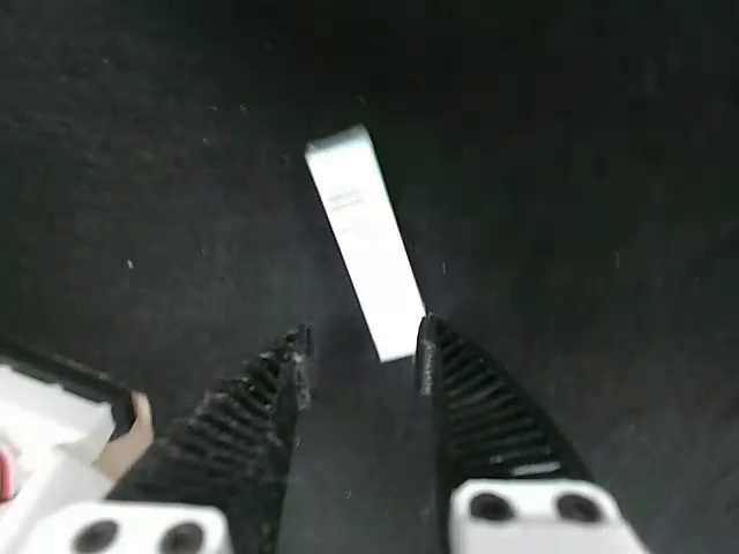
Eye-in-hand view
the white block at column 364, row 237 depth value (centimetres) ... 14.1
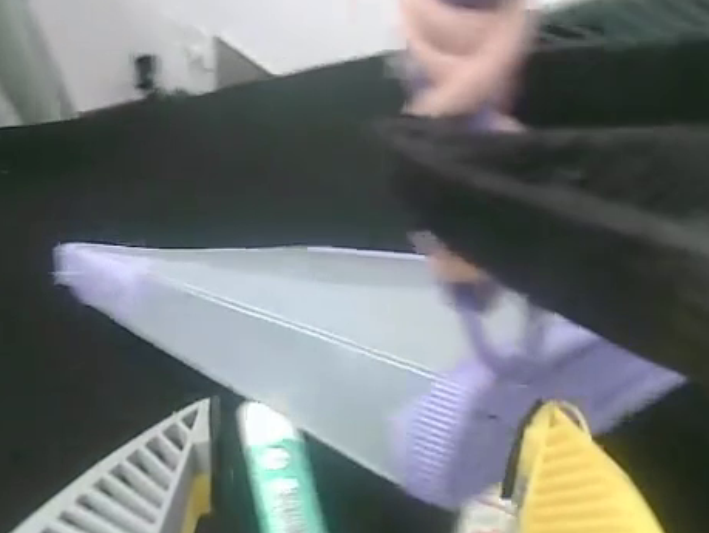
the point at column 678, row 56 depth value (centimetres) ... 11.8
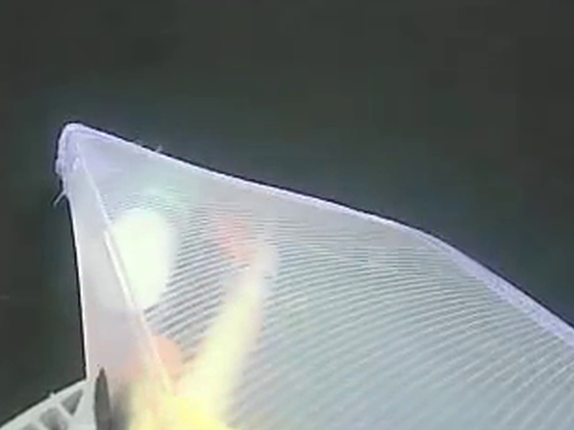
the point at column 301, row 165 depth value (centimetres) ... 31.6
